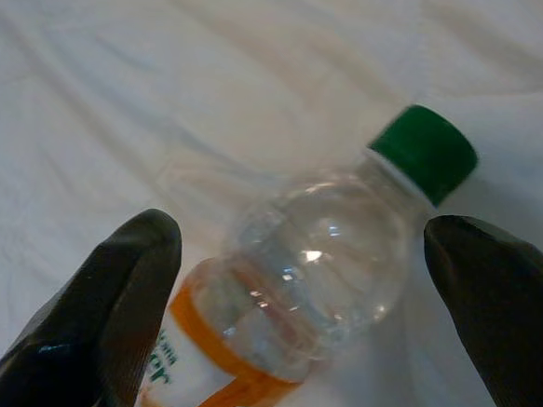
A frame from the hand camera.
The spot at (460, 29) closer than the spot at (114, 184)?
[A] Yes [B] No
[A] Yes
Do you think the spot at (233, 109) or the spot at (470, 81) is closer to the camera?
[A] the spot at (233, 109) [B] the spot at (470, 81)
[B] the spot at (470, 81)
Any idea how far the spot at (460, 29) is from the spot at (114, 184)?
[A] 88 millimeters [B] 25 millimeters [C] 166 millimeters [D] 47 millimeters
[C] 166 millimeters
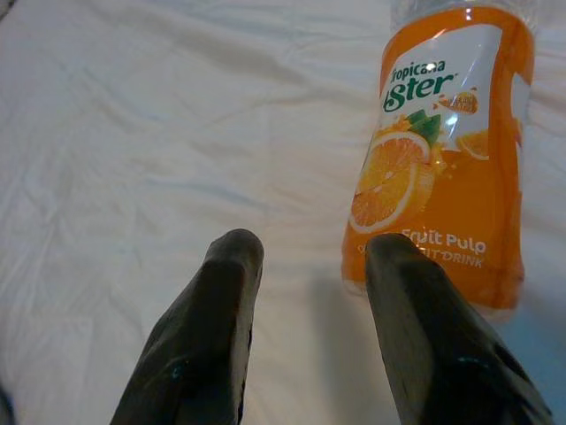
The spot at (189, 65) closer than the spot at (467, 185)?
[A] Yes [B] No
[B] No
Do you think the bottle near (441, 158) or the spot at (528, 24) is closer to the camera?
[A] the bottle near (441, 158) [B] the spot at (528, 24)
[A] the bottle near (441, 158)
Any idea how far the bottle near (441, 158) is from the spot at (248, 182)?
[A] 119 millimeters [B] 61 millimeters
[A] 119 millimeters
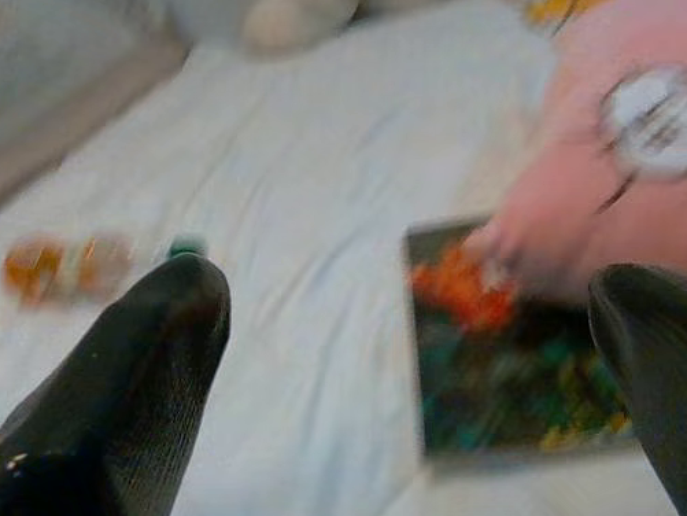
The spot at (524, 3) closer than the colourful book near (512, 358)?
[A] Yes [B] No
[B] No
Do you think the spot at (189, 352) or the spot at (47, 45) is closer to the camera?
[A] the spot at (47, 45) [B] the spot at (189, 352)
[B] the spot at (189, 352)
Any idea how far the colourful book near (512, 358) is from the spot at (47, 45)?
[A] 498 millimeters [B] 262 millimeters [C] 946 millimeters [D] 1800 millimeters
[C] 946 millimeters
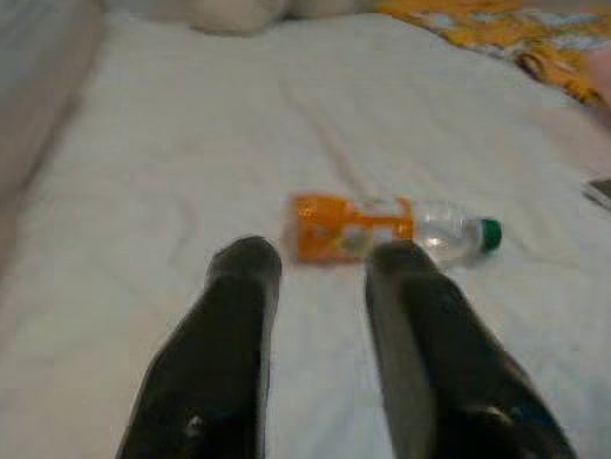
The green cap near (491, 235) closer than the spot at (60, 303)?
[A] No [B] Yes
[A] No
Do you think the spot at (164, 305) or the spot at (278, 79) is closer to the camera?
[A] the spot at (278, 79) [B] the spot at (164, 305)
[B] the spot at (164, 305)
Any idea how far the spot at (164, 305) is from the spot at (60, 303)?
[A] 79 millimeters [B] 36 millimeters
[A] 79 millimeters
